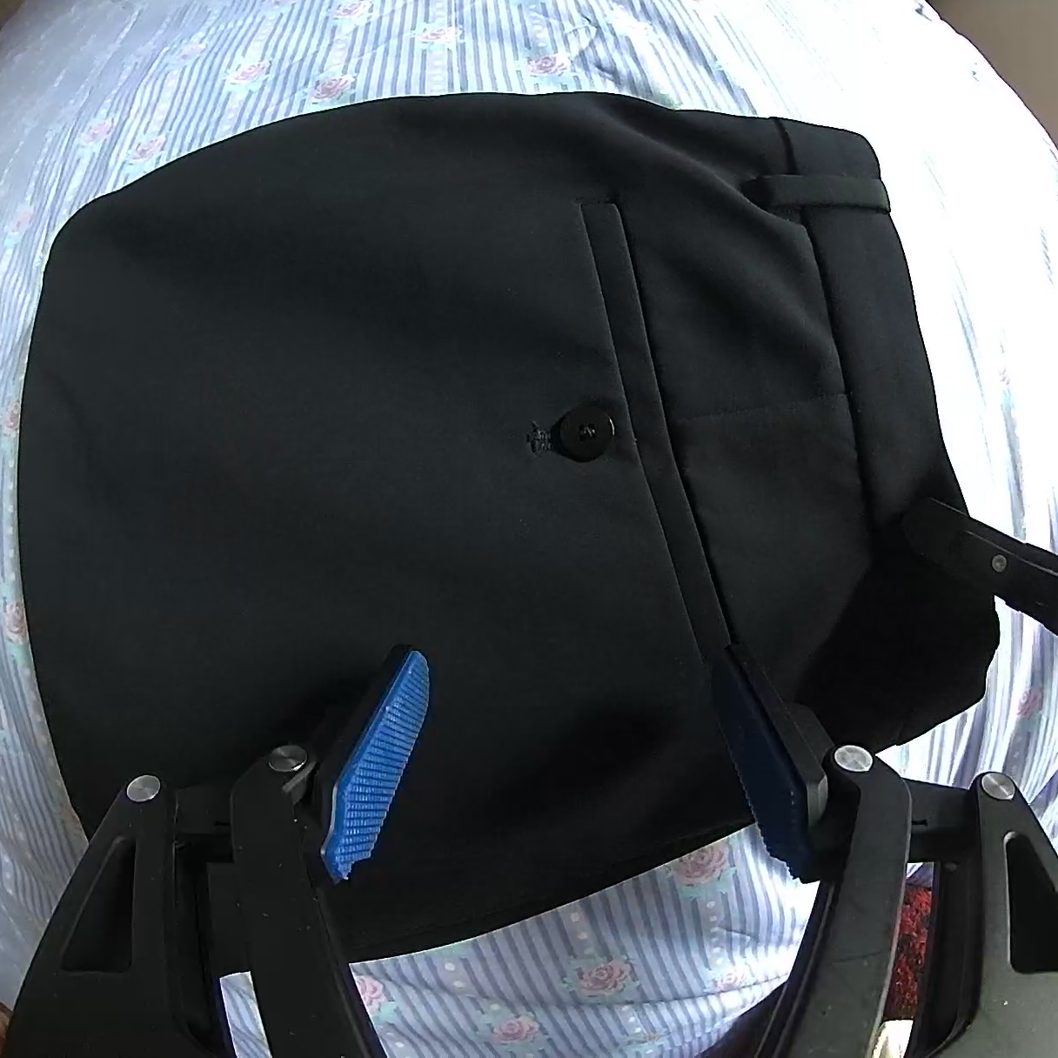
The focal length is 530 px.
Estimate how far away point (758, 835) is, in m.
0.16
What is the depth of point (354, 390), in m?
0.14
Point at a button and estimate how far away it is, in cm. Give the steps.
Location: (583, 435)
Edges: (564, 453), (605, 412)
Apparent span = √((605 − 564)² + (453 − 412)²) = 58 px
True span ≈ 1.8 cm
Distance = focal length × true span ÷ apparent span = 530 × 1.8 ÷ 58 = 16.4 cm
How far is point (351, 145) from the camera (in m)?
0.14
